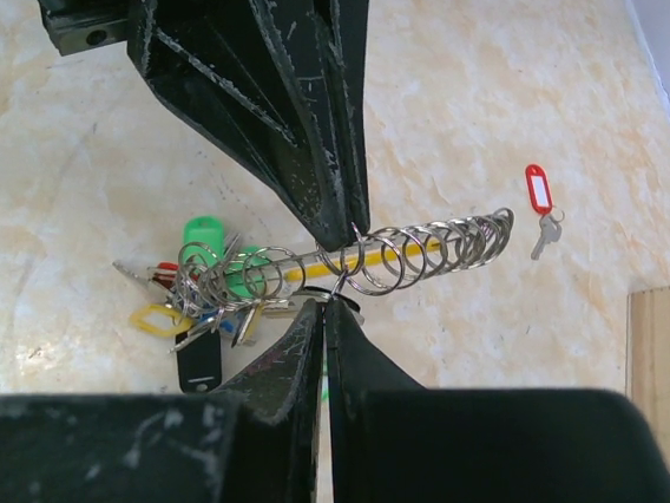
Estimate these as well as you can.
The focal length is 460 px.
the spot at pixel (576,144) vs the spot at pixel (267,282), which is further away
=> The spot at pixel (576,144).
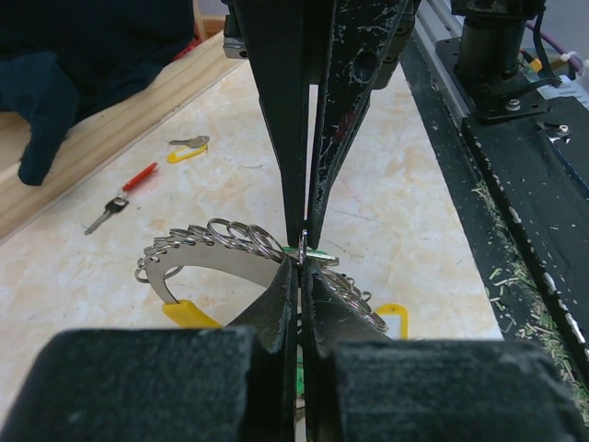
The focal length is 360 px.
the spot at pixel (560,75) vs the spot at pixel (11,307), which is further away
=> The spot at pixel (560,75).
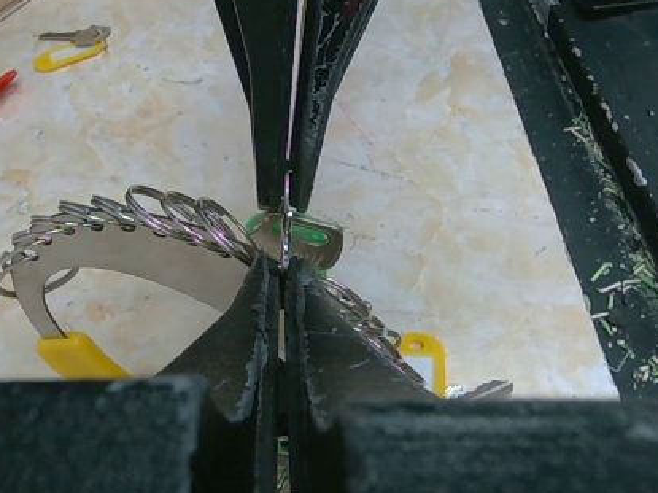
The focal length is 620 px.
the spot at pixel (118,489) vs the spot at pixel (520,115), which is further away
=> The spot at pixel (520,115).
